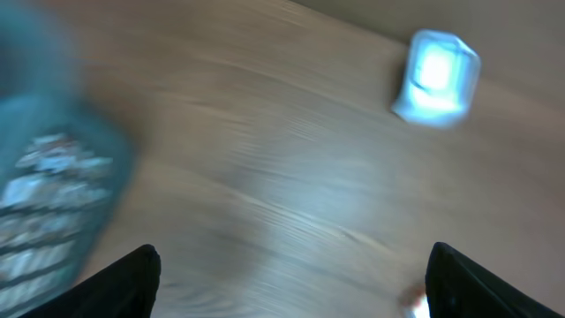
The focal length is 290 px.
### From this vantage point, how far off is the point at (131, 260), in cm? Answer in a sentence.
In camera coordinates, the point at (131, 260) has a depth of 8 cm.

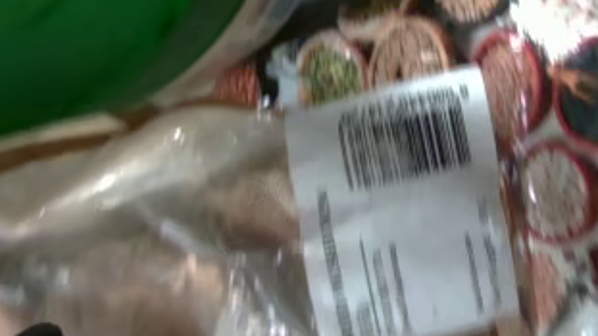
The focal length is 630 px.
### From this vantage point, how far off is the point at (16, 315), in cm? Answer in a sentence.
In camera coordinates, the point at (16, 315) has a depth of 16 cm.

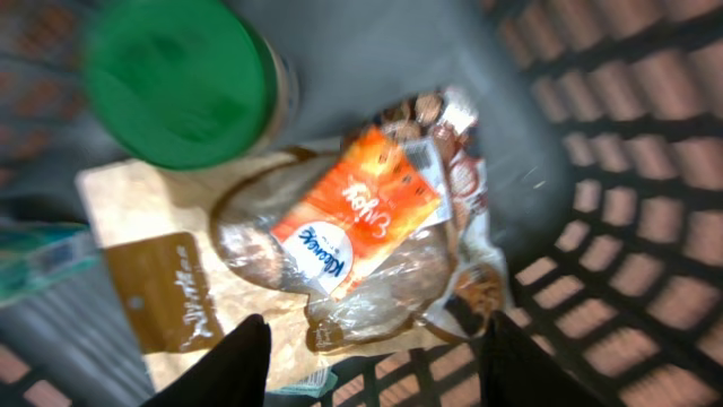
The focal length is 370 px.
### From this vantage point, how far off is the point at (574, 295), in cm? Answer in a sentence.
In camera coordinates, the point at (574, 295) has a depth of 19 cm.

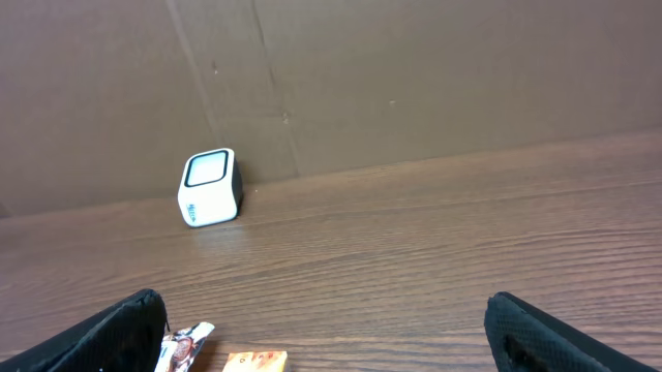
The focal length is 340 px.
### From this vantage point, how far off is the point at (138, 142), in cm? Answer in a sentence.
In camera coordinates, the point at (138, 142) has a depth of 67 cm.

